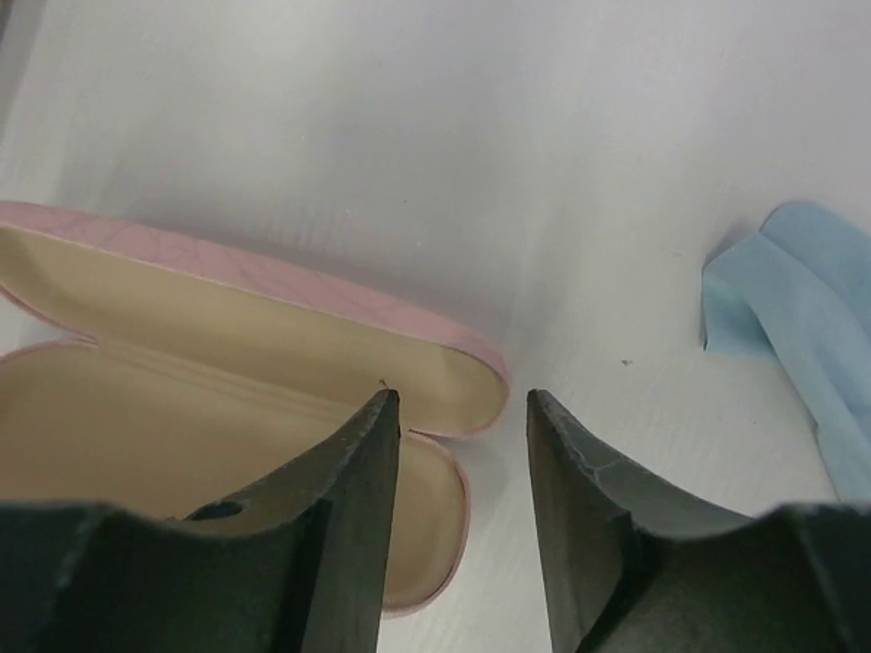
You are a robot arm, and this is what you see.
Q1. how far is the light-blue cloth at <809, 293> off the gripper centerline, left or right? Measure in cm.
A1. right 12 centimetres

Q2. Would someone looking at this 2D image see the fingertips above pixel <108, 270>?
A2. no

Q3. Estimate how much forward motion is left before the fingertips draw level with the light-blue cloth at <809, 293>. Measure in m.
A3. 0.05 metres

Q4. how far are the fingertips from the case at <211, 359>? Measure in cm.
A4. 8 centimetres

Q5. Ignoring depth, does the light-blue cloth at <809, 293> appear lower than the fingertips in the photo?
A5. no

